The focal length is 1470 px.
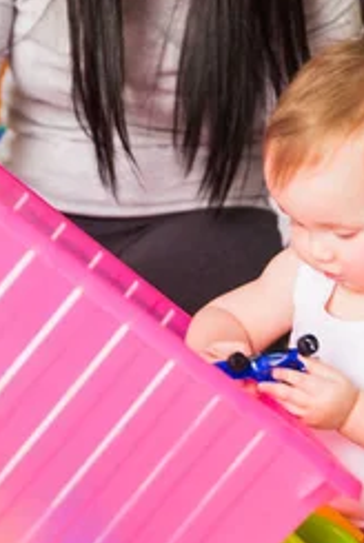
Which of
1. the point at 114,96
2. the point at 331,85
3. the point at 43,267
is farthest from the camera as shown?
the point at 114,96

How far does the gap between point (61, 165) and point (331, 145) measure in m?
0.50

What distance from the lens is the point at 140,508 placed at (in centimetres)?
86

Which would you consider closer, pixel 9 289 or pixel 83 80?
pixel 9 289

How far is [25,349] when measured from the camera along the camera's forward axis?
0.82 meters

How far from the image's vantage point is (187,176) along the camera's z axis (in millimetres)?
1423

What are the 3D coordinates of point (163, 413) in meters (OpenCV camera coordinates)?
(-0.01, 0.08, 0.84)

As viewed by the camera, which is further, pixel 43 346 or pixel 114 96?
pixel 114 96

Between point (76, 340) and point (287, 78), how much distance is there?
1.83ft

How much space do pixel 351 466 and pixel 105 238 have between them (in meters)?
0.43

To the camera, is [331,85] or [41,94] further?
[41,94]

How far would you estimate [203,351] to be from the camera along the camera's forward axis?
3.56ft

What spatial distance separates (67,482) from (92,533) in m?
0.04

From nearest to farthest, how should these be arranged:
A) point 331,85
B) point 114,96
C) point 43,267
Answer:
point 43,267, point 331,85, point 114,96

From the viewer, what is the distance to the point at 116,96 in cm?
126

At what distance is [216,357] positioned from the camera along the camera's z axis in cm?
106

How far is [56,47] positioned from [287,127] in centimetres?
42

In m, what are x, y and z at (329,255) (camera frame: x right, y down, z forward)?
(0.10, -0.01, 1.00)

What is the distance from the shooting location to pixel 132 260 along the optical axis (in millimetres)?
1371

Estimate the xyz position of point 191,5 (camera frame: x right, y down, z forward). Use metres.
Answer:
(0.01, -0.23, 1.28)

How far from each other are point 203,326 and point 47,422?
0.98 ft

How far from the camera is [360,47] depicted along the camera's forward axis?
101 cm

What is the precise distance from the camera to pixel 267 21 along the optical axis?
4.18 ft
